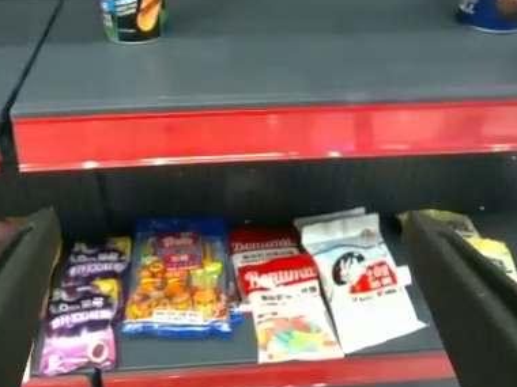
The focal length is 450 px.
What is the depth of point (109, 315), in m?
0.68
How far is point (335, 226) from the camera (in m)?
0.74
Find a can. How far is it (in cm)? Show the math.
Location: (129, 31)
Endpoints: (104, 18), (165, 18)
Apparent size = 165 - 104 = 61 px
Actual size ≈ 5.9 cm
Distance from the camera = focal length × actual size / apparent size = 450 × 5.9 / 61 = 43.5 cm
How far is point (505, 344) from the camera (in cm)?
8.3
